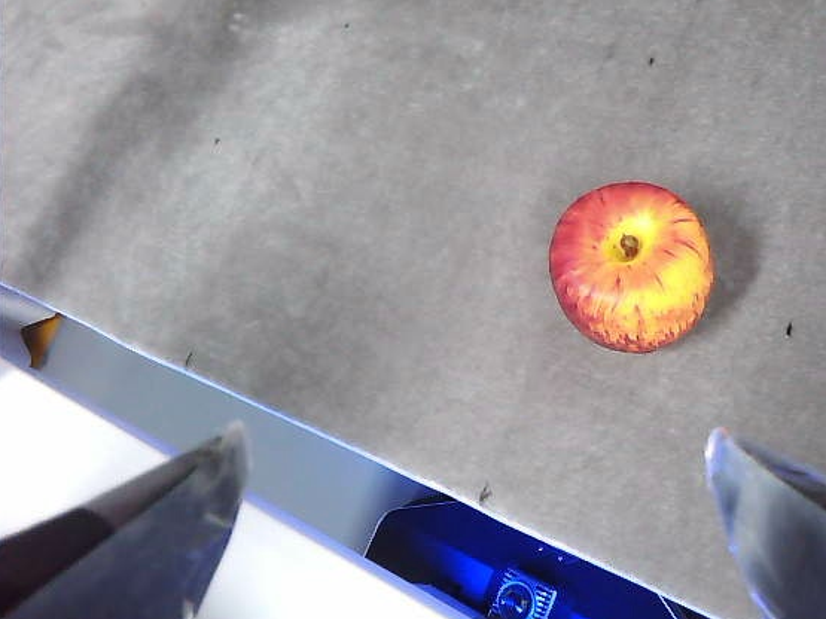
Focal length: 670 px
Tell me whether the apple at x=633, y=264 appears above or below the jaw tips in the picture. above
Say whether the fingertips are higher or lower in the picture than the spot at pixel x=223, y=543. higher
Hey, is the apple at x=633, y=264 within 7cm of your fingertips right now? no
